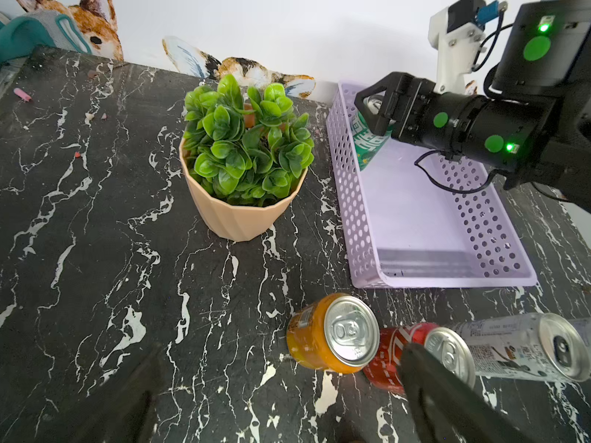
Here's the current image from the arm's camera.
Measured from the camera, the farther of the surface at (x=575, y=301) and the surface at (x=494, y=137) is the surface at (x=575, y=301).
Measured from the camera, the farther of the surface at (x=108, y=53) and the surface at (x=26, y=164) is the surface at (x=108, y=53).
Measured from the camera, the farther of the surface at (x=204, y=342) and the surface at (x=419, y=17) is the surface at (x=419, y=17).
The depth of the surface at (x=419, y=256) is 16.7 in.
